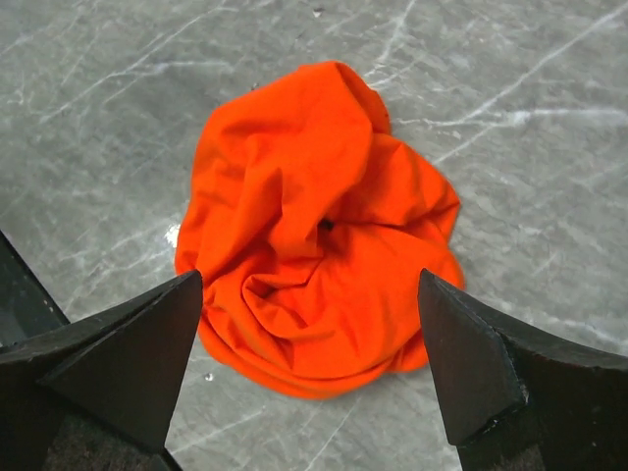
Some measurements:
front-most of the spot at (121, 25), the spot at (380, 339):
spot at (380, 339)
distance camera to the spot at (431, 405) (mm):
307
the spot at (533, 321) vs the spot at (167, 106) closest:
spot at (533, 321)
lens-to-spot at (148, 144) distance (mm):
419
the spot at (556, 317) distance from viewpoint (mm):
302
